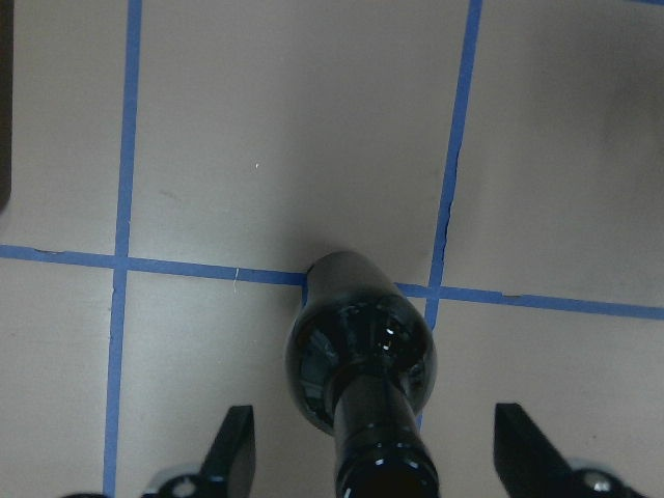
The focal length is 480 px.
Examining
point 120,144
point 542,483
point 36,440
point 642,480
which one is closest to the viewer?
point 542,483

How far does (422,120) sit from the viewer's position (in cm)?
35.9

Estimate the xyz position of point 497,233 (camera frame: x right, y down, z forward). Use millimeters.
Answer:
(125, -11, 372)

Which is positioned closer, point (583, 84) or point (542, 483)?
point (542, 483)

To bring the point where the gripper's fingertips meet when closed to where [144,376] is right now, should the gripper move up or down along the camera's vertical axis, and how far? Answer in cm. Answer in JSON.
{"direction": "down", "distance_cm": 4.2}

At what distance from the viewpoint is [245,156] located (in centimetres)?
35.7

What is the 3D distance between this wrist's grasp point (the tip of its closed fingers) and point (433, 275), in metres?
0.23

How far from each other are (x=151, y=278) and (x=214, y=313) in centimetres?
5.4

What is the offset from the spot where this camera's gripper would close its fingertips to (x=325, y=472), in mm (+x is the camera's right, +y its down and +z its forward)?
(-21, 125, 231)

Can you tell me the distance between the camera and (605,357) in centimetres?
38.9

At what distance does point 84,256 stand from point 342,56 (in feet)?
0.80

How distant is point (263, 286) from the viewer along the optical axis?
0.37m

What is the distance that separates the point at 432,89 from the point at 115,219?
0.836 feet

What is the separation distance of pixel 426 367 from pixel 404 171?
0.19m

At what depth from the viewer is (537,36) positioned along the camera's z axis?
0.35 metres

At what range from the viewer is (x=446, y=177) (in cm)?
36.5

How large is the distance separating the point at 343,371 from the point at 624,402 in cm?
32.1

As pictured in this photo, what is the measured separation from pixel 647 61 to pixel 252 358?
0.38 metres

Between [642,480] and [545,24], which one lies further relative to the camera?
[642,480]

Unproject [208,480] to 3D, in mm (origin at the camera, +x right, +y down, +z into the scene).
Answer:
(-30, 54, 110)

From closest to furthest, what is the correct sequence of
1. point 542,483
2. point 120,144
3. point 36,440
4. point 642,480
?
point 542,483
point 120,144
point 36,440
point 642,480

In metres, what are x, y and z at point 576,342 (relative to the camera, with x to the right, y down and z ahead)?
(0.193, 0.076, 0.386)

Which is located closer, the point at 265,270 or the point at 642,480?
the point at 265,270

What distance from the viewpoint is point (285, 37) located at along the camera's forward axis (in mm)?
347

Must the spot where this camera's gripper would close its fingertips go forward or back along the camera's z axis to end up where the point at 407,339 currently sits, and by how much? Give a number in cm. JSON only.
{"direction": "forward", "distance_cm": 4.2}

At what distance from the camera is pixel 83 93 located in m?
0.35

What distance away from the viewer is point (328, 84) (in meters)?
0.35
